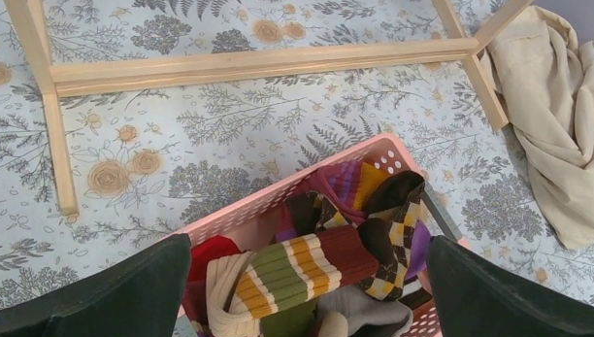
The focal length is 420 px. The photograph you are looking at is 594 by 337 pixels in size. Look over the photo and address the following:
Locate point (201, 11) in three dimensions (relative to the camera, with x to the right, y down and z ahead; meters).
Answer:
(-0.124, -0.205, 0.561)

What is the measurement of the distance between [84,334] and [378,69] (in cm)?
58.9

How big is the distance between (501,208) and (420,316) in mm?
229

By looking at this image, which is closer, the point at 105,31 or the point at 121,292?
the point at 121,292

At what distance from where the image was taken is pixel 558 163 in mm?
561

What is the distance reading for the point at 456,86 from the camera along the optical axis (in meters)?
0.655

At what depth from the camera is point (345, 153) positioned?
1.450 ft

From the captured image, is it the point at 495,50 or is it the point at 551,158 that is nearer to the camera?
the point at 551,158

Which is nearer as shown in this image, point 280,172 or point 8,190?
point 8,190

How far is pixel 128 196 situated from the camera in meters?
0.440

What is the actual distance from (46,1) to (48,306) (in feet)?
1.736

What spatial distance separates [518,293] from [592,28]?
2.739 ft

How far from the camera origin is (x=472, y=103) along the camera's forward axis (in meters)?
0.652

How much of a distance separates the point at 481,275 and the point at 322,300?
328 mm

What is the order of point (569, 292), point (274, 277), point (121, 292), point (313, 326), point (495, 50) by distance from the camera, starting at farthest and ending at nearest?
point (495, 50)
point (569, 292)
point (313, 326)
point (274, 277)
point (121, 292)

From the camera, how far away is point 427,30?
686mm

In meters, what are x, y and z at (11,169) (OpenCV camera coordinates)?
(-0.279, 0.001, 0.418)

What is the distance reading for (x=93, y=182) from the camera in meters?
0.435

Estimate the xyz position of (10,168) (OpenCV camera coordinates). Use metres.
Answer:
(-0.280, 0.000, 0.417)

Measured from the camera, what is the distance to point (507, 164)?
0.624 metres

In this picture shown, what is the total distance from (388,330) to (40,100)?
0.426 meters

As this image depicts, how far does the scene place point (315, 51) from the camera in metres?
0.545

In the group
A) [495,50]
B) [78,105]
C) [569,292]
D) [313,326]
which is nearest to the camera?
[313,326]
